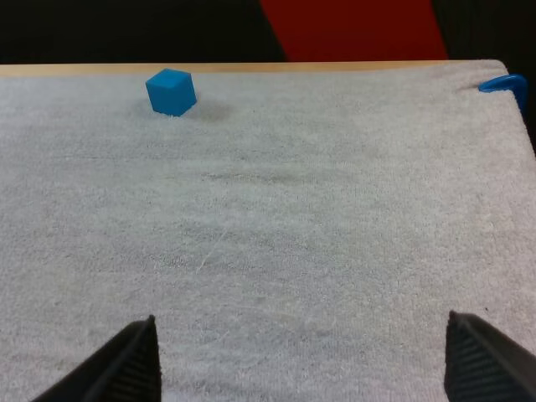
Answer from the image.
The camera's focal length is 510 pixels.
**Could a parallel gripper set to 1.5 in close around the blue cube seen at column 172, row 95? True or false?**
false

